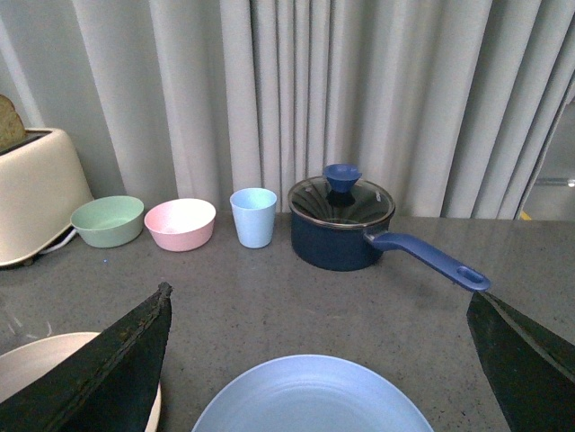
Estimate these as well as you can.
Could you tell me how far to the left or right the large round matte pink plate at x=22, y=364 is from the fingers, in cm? left by 28.8 cm
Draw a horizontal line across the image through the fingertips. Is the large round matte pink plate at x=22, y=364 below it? yes
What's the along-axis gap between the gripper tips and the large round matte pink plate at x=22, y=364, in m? 0.171 m
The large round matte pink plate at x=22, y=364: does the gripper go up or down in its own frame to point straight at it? down
